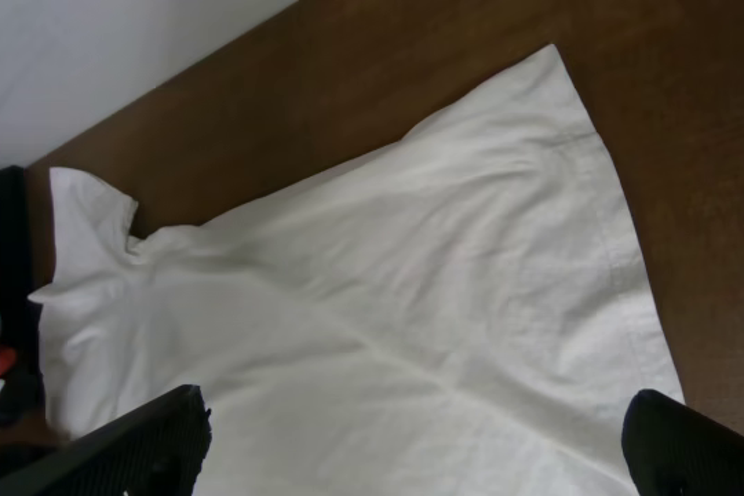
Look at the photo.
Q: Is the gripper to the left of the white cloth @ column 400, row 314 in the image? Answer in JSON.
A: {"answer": false}
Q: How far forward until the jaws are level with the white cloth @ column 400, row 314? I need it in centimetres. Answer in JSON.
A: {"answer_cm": 21.7}
